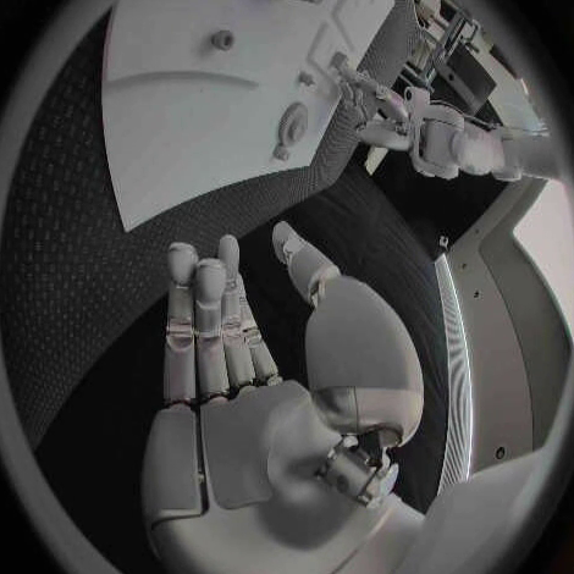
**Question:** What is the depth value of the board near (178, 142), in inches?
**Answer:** approx. 4 in

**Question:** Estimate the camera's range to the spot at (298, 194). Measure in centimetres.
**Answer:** approx. 41 cm

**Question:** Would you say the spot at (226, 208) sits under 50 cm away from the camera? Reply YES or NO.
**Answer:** YES

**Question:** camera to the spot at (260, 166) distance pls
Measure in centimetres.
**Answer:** approx. 22 cm

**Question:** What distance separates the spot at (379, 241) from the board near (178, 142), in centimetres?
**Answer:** approx. 153 cm

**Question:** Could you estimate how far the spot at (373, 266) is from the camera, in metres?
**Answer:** approx. 1.15 m

